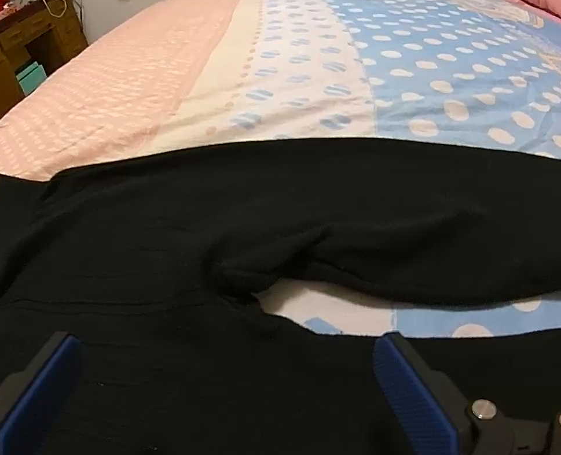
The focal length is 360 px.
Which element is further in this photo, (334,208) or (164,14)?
(164,14)

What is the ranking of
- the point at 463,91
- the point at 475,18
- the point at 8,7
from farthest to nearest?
the point at 8,7 → the point at 475,18 → the point at 463,91

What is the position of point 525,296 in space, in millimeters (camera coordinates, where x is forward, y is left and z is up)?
(176, -152, -40)

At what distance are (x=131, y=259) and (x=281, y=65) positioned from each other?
1.094 feet

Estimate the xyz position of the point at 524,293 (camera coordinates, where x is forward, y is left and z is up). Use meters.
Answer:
(0.176, -0.150, -0.038)

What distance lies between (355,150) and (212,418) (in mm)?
217

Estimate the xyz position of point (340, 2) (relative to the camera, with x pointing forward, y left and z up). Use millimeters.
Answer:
(701, -159, 521)

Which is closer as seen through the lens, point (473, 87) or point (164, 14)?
point (473, 87)

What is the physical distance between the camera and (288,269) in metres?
0.197

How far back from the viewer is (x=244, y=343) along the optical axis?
6.28 inches

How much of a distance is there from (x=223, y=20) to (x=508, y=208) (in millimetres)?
657

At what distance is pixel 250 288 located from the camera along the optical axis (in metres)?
0.185

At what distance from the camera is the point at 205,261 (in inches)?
7.60

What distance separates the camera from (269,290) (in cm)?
19.6

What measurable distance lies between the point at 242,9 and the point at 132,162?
0.633 m

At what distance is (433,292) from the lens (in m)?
0.181

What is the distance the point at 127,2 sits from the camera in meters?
1.770

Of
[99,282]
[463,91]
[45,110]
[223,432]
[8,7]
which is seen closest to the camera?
[223,432]

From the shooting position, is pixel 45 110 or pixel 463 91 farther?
pixel 45 110

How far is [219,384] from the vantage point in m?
0.146

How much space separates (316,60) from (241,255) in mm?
333

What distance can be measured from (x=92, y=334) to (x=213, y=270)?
76 mm

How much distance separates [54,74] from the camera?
0.572 metres
